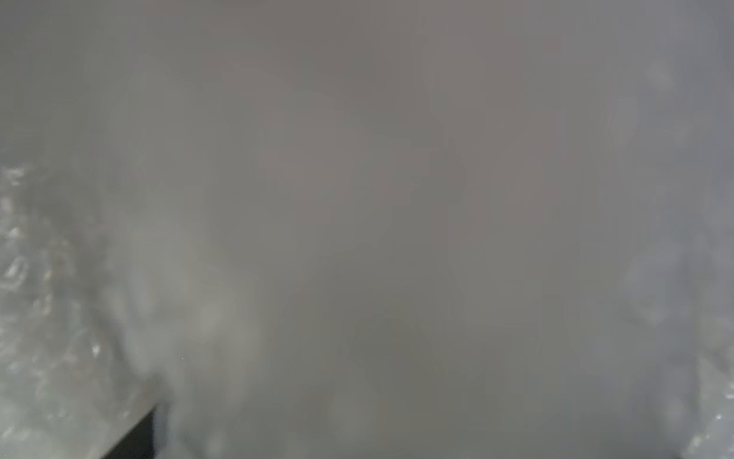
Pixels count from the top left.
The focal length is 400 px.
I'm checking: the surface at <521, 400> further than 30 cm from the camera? no
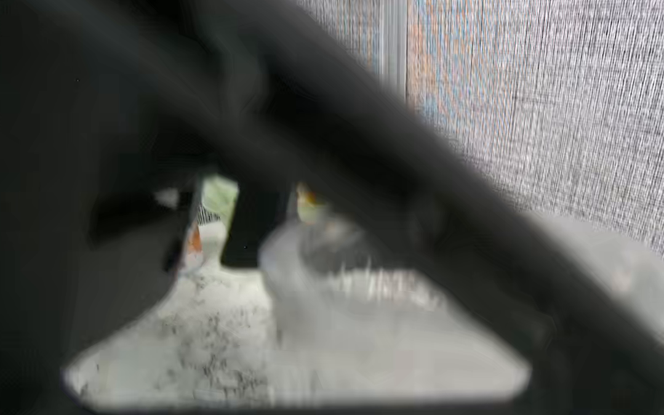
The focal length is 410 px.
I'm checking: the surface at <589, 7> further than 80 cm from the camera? no
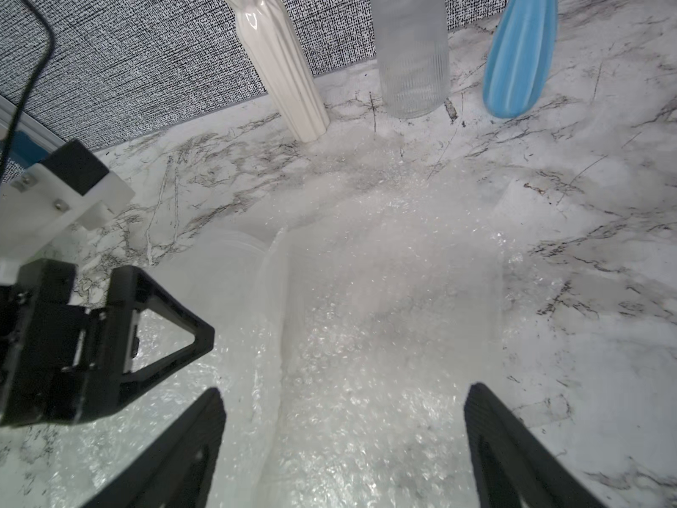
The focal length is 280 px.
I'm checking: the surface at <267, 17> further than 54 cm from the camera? no
